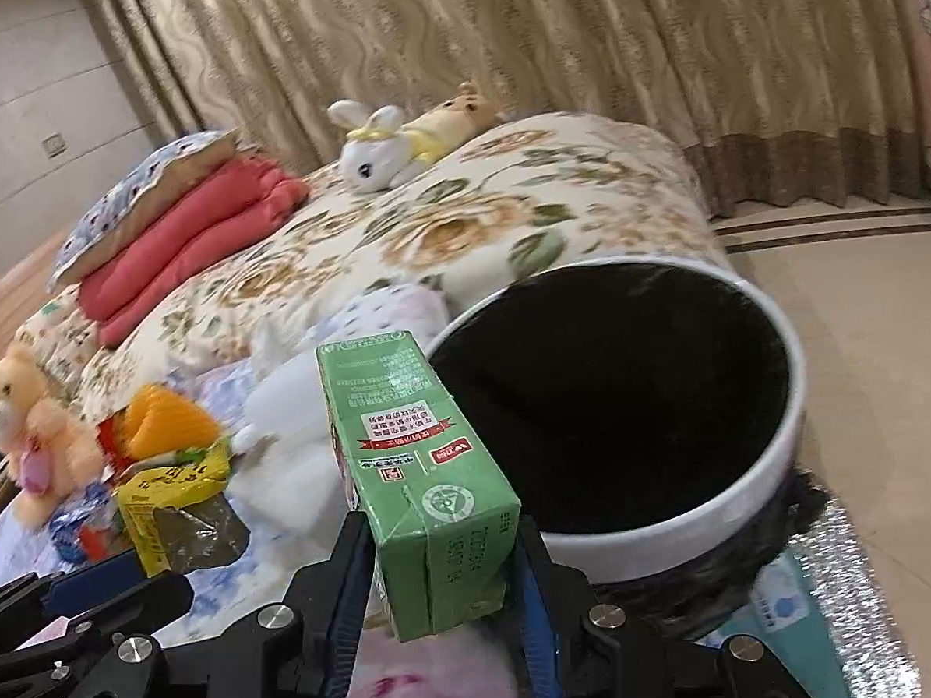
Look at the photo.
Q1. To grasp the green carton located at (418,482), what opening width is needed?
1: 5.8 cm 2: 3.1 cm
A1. 2

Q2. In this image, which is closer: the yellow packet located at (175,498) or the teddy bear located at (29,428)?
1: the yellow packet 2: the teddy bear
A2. 1

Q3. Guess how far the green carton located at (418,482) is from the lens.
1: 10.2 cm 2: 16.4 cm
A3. 1

